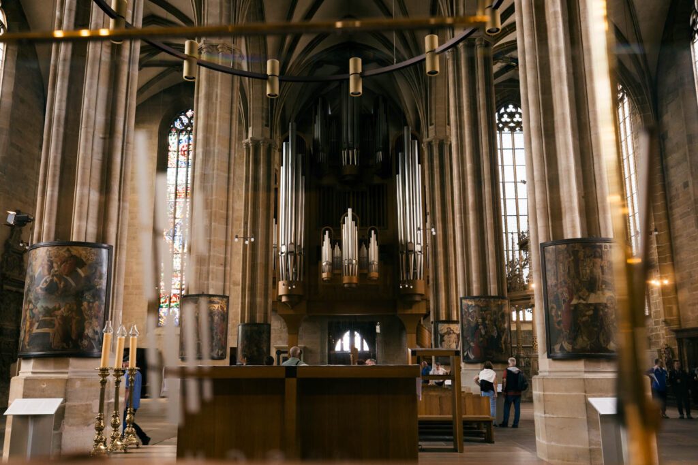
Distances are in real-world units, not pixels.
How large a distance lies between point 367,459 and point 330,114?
18950 mm

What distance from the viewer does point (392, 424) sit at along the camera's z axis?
4633mm

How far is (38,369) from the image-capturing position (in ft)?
21.6

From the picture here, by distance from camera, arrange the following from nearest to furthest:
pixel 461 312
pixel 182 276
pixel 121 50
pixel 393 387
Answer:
pixel 393 387, pixel 121 50, pixel 461 312, pixel 182 276

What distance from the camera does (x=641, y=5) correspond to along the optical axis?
647 inches

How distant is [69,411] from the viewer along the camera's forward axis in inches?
257

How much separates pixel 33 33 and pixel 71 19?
170 inches

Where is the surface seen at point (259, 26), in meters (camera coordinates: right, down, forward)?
(-0.58, -1.34, 3.78)

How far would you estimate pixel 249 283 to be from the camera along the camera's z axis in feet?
58.6

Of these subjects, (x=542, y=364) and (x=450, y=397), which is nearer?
(x=542, y=364)

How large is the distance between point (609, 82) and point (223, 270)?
10.5 metres

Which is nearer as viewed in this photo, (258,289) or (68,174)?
(68,174)

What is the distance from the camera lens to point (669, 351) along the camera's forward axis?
15641mm

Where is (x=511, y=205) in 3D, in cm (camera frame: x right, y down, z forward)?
(612, -100, 2186)

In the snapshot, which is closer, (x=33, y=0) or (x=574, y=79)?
(x=574, y=79)

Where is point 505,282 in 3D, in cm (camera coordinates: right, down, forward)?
(311, 99, 1152)

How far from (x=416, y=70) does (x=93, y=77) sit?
14078 mm

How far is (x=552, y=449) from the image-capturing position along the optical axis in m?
6.04

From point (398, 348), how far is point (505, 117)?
9.95 metres

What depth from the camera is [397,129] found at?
23766mm

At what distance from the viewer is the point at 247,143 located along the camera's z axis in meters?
19.4

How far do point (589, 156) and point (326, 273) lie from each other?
13171mm

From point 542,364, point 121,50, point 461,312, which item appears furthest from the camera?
point 461,312
